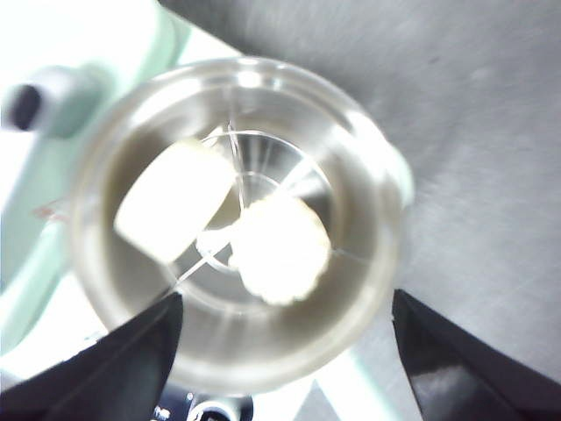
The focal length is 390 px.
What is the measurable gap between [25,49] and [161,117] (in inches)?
4.02

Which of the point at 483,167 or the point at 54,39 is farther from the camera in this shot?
the point at 483,167

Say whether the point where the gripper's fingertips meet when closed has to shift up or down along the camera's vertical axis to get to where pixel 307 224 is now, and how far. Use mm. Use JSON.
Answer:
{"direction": "up", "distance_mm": 22}

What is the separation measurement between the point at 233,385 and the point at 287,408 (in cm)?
10.8

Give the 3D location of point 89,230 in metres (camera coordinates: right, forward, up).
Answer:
(-0.090, 0.181, -0.010)

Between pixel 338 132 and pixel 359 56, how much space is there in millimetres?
167

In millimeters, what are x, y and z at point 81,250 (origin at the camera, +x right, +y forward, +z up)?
(-93, 179, -19)

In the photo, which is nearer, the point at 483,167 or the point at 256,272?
the point at 256,272

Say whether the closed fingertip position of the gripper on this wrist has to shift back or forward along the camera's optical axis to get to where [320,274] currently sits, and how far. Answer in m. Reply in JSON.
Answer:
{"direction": "forward", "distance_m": 0.082}

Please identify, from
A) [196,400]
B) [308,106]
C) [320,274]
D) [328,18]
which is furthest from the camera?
[328,18]

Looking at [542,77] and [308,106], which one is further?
[542,77]

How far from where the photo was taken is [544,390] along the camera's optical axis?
70mm

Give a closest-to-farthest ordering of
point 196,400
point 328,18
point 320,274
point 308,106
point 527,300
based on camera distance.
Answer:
1. point 308,106
2. point 320,274
3. point 196,400
4. point 328,18
5. point 527,300

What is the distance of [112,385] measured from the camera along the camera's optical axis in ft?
0.270

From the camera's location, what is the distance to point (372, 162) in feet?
0.556

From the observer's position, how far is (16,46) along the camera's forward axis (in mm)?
214

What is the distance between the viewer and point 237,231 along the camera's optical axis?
21.1 cm

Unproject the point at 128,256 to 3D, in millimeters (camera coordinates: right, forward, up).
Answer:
(-80, 200, -24)

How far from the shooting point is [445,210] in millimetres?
326

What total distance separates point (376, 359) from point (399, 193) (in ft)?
0.684

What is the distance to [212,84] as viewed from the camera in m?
0.181

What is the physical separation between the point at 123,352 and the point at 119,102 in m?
0.119

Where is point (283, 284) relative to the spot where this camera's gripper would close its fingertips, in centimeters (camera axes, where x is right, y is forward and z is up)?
(-0.3, 8.0, -0.9)

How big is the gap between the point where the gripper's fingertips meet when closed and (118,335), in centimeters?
5.0

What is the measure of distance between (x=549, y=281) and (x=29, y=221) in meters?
0.383

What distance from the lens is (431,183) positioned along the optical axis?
32.5 centimetres

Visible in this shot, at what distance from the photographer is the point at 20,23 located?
0.699ft
